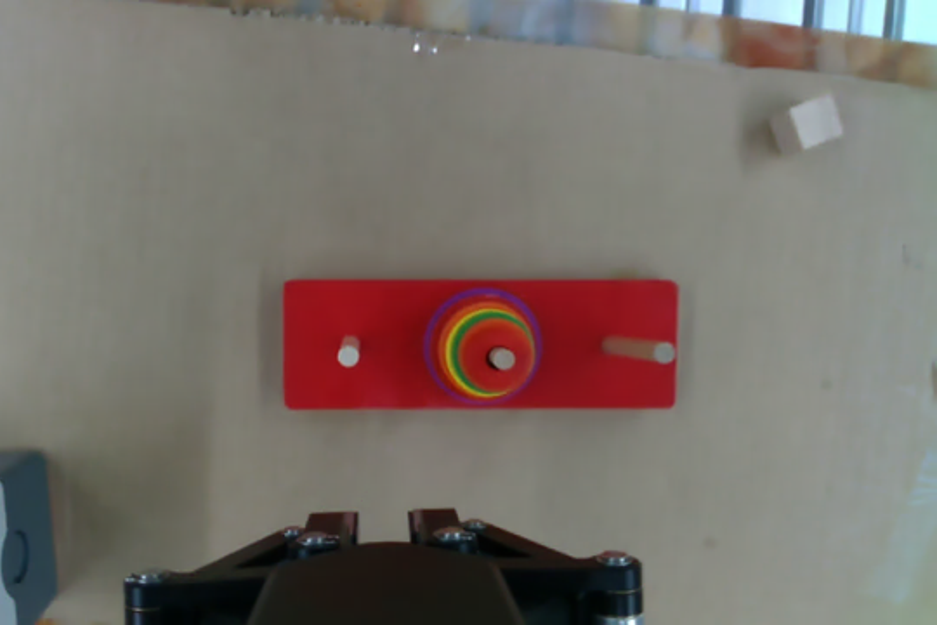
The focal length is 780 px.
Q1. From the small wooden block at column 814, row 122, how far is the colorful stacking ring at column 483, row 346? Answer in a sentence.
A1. The distance of the small wooden block at column 814, row 122 from the colorful stacking ring at column 483, row 346 is about 183 millimeters.

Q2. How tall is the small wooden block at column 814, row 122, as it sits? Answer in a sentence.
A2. The small wooden block at column 814, row 122 rises 19 millimeters from the work surface.

